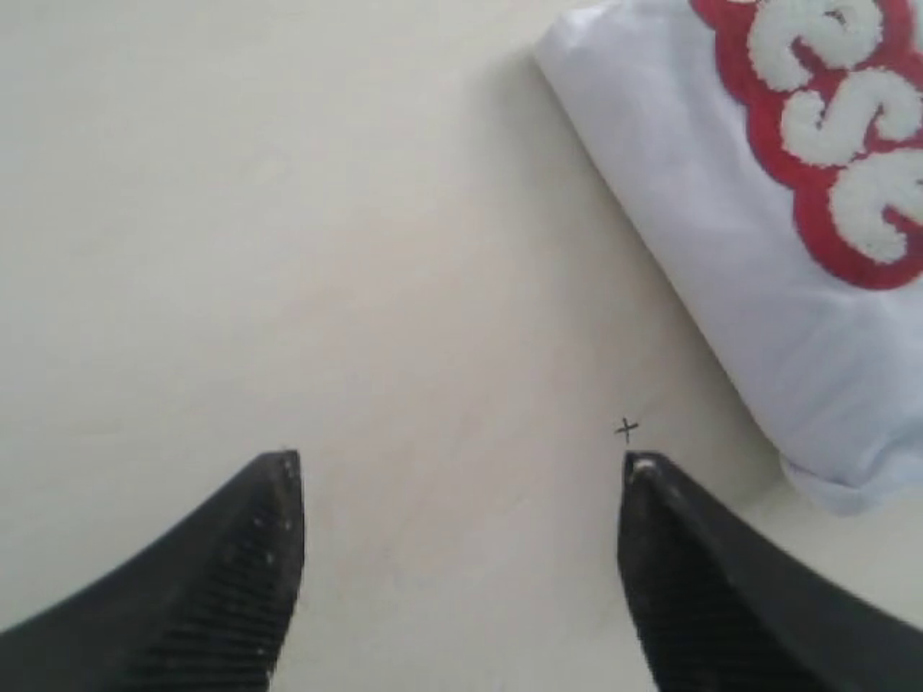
Q1. For the next grasp on the white T-shirt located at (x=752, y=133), shift left or shift right?
a) right
b) left
A1. a)

Q2. Please report the distance between the lens and the red logo.
a) 0.275 metres
b) 0.486 metres
c) 0.860 metres
d) 1.521 metres
A2. a)

Q3. Forward distance along the approach axis, fingertips to the white T-shirt?
a) 0.108 metres
b) 0.297 metres
c) 0.493 metres
d) 0.179 metres
A3. d)

